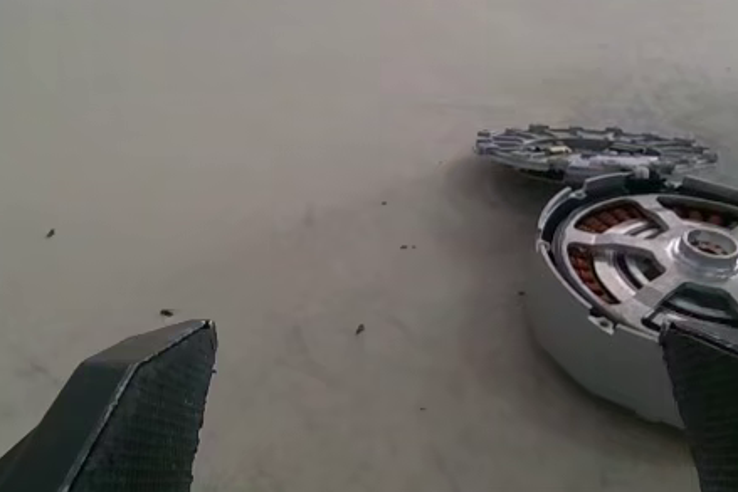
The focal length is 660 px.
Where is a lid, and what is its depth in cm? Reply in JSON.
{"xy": [592, 150], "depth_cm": 24.8}
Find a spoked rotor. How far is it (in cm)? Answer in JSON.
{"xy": [701, 251], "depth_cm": 17.5}
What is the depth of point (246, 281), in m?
0.200
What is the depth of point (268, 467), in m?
0.148
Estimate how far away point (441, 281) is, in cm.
20.6
